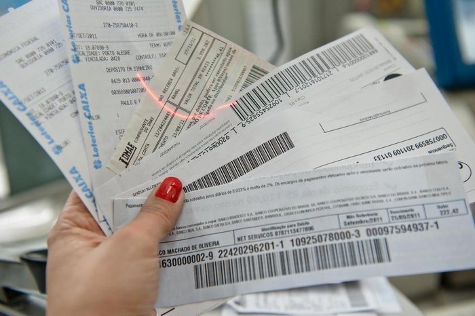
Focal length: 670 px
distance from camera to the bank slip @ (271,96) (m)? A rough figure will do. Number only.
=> 0.38
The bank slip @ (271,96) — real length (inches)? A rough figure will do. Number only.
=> 7
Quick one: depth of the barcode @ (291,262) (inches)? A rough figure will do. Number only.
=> 14
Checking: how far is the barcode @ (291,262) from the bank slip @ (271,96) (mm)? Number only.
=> 95
